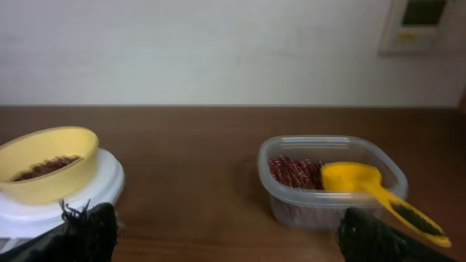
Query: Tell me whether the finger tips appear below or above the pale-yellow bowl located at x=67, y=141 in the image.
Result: below
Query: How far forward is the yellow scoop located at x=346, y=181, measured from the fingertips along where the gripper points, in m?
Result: 0.147 m
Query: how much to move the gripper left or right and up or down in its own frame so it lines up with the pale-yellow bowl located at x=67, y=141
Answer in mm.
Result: left by 243 mm / down by 87 mm
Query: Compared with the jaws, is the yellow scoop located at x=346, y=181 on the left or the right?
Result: right
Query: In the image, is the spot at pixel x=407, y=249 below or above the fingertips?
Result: below
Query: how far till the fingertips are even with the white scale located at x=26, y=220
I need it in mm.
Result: 126 mm
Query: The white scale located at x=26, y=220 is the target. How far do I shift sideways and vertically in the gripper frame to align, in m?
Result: left by 0.233 m / down by 0.133 m
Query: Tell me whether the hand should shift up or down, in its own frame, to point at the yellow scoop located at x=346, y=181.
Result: down
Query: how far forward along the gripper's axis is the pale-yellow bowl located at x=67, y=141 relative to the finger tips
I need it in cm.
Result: 23.4 cm
